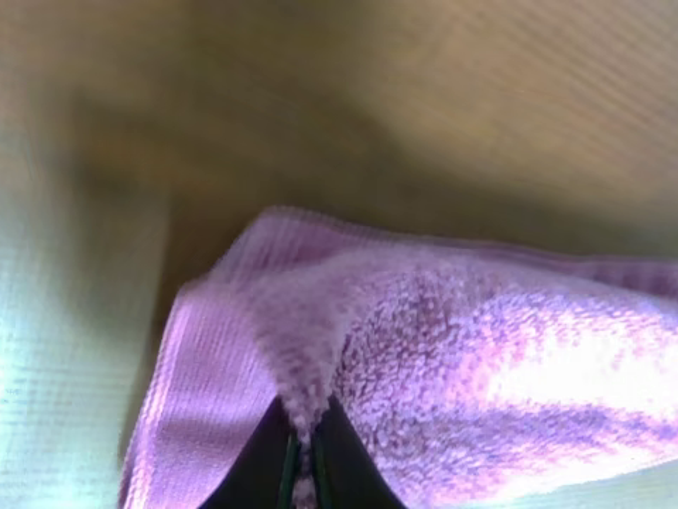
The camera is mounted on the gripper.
Checking: how far is the surface at <544, 349> from my camera right now? Tell me briefly. Maybe 0.215 meters.
How far away does the surface at <112, 272> sit from the point where this was shot? Tell me briefly. Roughly 0.130 meters.
Camera-to-surface at <382, 95> range? Tell me briefly. Maybe 0.165 meters.
Is the camera closer to the surface at <7, 57> than to the surface at <434, 324>? Return a boolean. true
Okay, the surface at <218, 467> versus the surface at <93, 407>: which one's closer to the camera? Answer in a sentence. Pretty sure it's the surface at <93, 407>.
Let me check the distance from the surface at <7, 57> to the surface at <112, 272>. Tell me briefly. Estimated: 0.062 meters.
